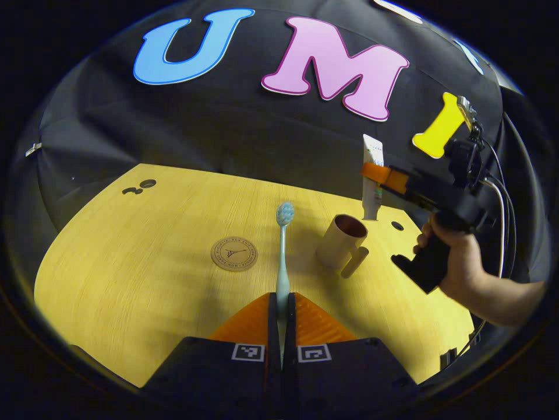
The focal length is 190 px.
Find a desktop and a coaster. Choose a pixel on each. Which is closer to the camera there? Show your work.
Desktop: at (145, 262), depth ≈ 25.6 cm
Coaster: at (234, 254), depth ≈ 33.8 cm
Depths: 25.6 < 33.8
Answer: desktop
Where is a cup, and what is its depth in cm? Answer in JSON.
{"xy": [342, 241], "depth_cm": 32.2}
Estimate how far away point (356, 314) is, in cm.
26.8
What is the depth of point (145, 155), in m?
0.469
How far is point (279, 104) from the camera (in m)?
0.402
